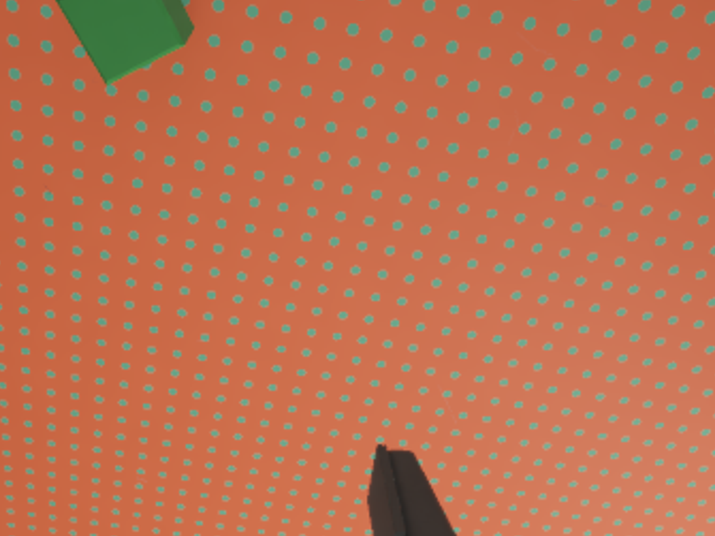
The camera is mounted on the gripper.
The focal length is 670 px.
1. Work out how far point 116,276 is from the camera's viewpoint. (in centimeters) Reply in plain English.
I'd say 28.4 cm.
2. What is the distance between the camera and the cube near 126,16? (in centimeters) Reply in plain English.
Looks like 20.4 cm.
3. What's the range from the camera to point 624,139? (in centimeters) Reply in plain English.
Point 624,139 sits about 27.6 cm away.
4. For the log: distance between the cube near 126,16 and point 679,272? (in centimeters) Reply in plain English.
Close to 24.6 cm.
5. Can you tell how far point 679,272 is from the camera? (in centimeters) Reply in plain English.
31.0 cm, roughly.
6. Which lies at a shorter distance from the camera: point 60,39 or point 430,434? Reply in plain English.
It looks like point 60,39 is nearer.
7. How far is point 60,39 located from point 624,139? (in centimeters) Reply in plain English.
~21.4 cm
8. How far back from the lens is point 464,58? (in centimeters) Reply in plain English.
I'd say 25.3 cm.
